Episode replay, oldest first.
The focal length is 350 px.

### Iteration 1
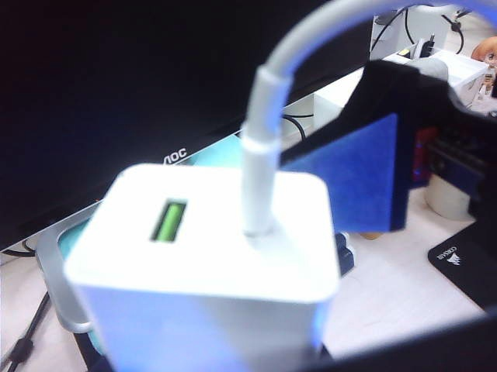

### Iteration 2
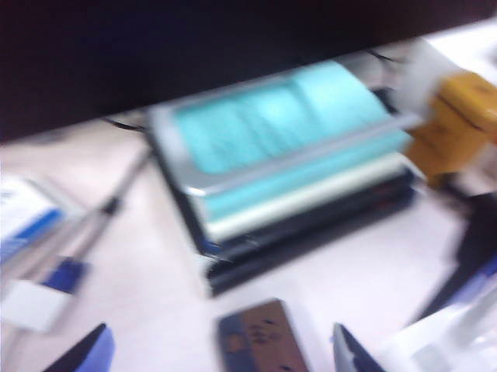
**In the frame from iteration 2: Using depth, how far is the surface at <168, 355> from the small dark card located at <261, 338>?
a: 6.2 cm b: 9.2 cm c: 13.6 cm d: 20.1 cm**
b

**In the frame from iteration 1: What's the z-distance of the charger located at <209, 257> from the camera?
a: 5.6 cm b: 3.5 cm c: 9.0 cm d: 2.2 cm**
a

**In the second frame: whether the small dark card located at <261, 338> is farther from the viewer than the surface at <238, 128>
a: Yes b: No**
b

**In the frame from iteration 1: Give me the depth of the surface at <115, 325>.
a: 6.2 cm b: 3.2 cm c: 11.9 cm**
a

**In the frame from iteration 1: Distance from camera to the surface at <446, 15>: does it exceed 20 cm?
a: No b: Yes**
b

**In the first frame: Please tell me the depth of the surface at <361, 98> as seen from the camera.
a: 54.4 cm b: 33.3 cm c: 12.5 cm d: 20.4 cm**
c

